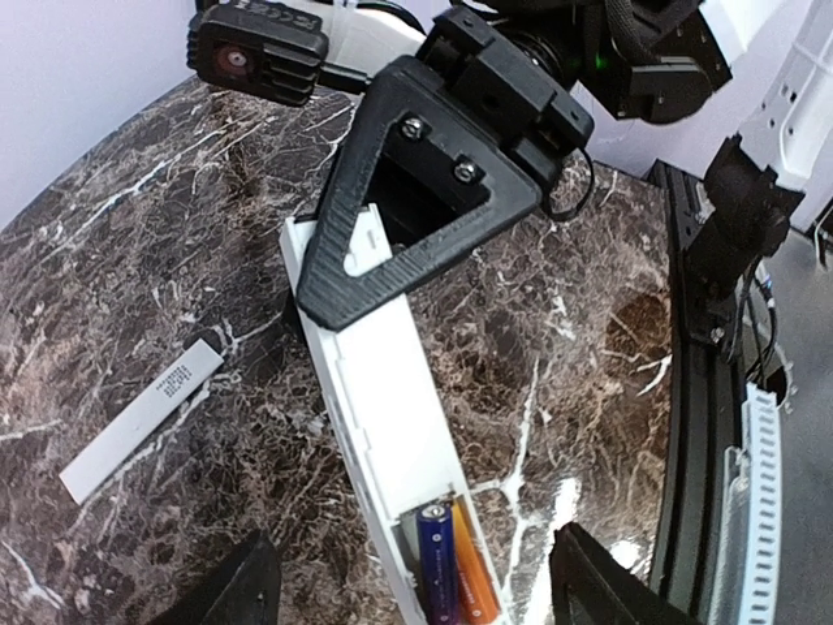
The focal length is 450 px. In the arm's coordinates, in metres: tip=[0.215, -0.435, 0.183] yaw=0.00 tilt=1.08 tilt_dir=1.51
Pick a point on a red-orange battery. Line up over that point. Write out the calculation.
Red-orange battery: pixel (478, 602)
Spot straight below the gripper: (406, 562)
Error right in the picture ≈ 0.023 m
Error up in the picture ≈ -0.012 m
Picture right, in the arm's axes = (cos(yaw), sin(yaw)) = (cos(0.00), sin(0.00)) = (1.000, 0.000)
Picture up, in the arm's axes = (-sin(yaw), cos(yaw)) = (0.000, 1.000)
Move = error right × picture right + error up × picture up = 0.023 × (1.000, 0.000) + (-0.012) × (0.000, 1.000) = (0.023, -0.012) m
Goal = tip + move = (0.215, -0.435) + (0.023, -0.012) = (0.238, -0.447) m
Length of the move = √(0.023² + (-0.012)²) = 0.026 m
Already lined up (within 0.02 m)? 0.026 ≥ 0.02, so no
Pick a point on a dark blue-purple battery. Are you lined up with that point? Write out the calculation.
Dark blue-purple battery: pixel (435, 526)
Spot straight below the gripper: (406, 562)
Error right in the picture ≈ 0.007 m
Error up in the picture ≈ 0.009 m
Picture right, in the arm's axes = (cos(yaw), sin(yaw)) = (cos(0.00), sin(0.00)) = (1.000, 0.000)
Picture up, in the arm's axes = (-sin(yaw), cos(yaw)) = (0.000, 1.000)
Move = error right × picture right + error up × picture up = 0.007 × (1.000, 0.000) + 0.009 × (0.000, 1.000) = (0.007, 0.009) m
Goal = tip + move = (0.215, -0.435) + (0.007, 0.009) = (0.222, -0.426) m
Length of the move = √(0.007² + 0.009²) = 0.011 m
Lined up (within 0.02 m)? 0.011 < 0.02, so yes
